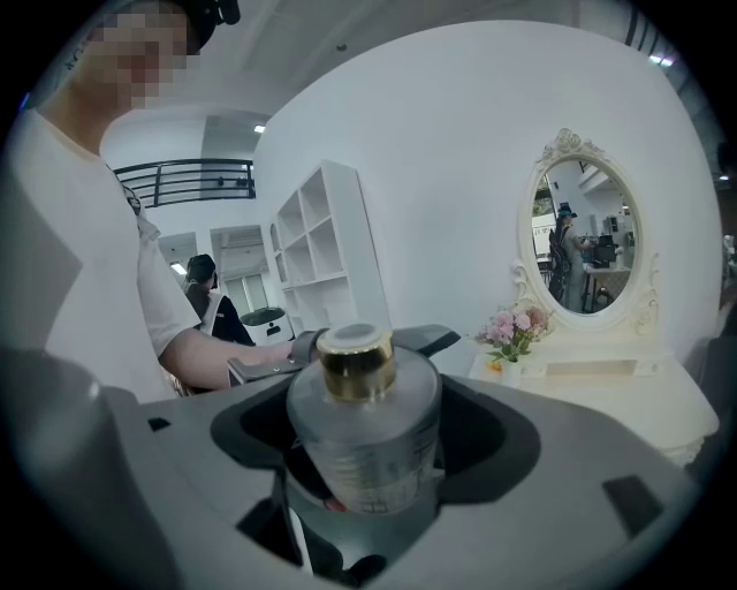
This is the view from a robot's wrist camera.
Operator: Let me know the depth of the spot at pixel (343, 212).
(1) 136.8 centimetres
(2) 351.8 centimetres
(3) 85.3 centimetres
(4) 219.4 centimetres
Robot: (3)
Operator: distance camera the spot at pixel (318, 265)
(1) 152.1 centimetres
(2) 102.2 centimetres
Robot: (2)
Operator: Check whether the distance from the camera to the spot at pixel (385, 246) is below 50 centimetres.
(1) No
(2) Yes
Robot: (1)
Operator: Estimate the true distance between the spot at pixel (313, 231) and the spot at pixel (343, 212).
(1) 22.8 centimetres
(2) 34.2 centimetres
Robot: (1)
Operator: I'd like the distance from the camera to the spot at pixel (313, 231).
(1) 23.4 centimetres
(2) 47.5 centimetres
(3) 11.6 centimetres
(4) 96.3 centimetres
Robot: (4)
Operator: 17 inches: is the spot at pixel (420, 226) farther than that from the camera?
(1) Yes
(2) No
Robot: (1)
